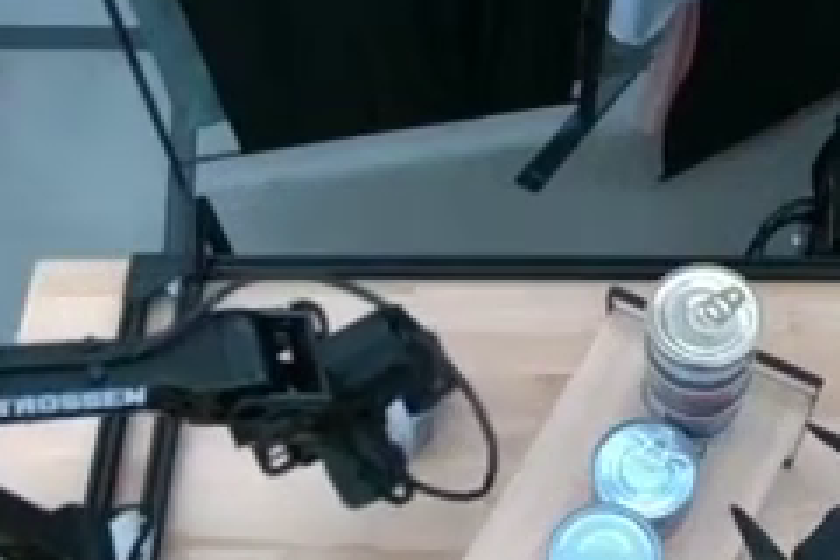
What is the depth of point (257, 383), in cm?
74.1
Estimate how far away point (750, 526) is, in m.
0.756
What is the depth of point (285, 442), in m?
0.925
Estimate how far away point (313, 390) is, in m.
0.779
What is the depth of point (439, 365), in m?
0.898
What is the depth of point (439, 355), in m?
0.901
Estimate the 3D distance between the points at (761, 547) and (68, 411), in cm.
46.0
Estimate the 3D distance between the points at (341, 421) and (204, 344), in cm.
14.3
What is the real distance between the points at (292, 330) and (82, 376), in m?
0.146
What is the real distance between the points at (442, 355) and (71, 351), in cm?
28.8
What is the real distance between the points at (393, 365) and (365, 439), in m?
0.111
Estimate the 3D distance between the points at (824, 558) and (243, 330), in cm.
41.1
